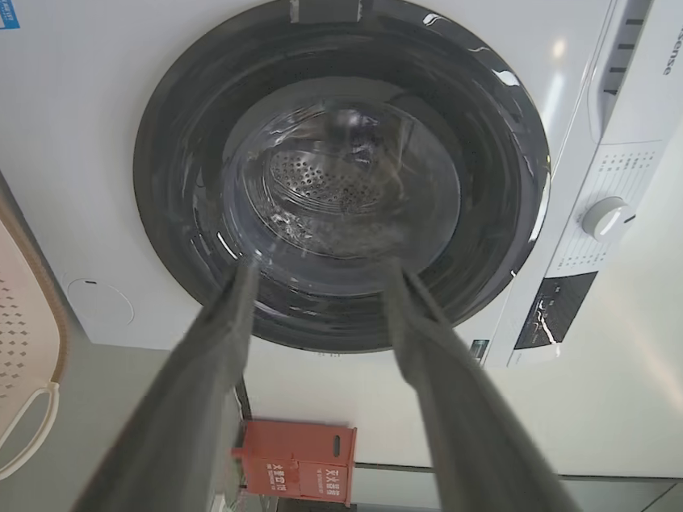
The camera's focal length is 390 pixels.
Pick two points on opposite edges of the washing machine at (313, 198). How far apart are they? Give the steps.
True size ≈ 78.8 cm
Edges: (15, 198), (639, 198)
Size in the image = 639 − 15 = 624 px
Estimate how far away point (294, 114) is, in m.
0.435
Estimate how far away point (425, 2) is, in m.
0.342
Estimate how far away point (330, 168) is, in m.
0.498
